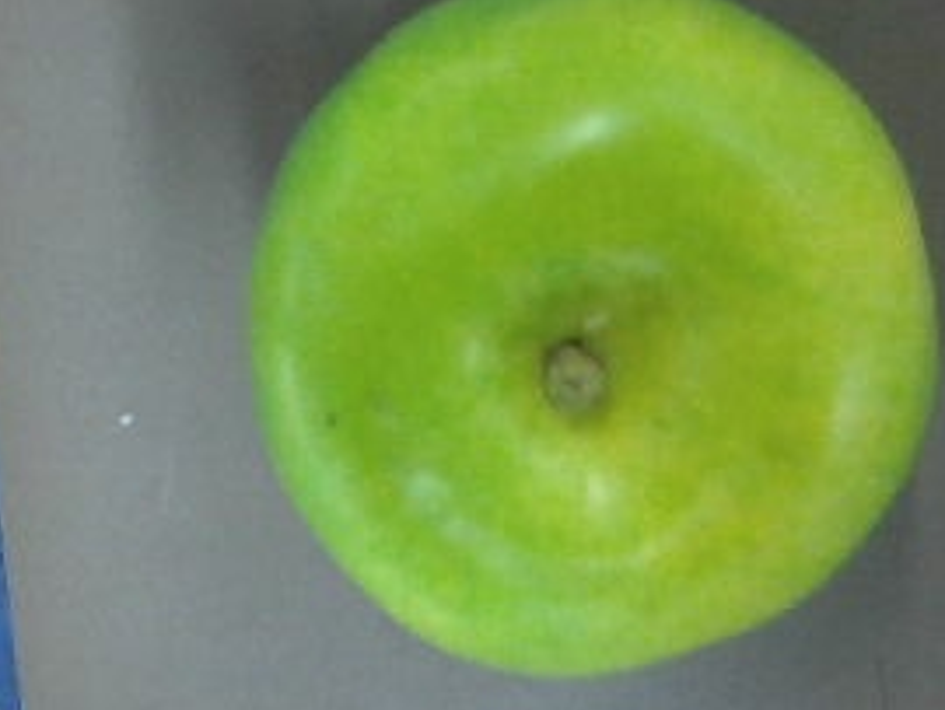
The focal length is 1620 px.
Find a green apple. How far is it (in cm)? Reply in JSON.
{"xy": [593, 334], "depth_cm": 16.4}
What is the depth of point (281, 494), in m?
0.24
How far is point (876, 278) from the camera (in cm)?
16.3
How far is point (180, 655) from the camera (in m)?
0.25
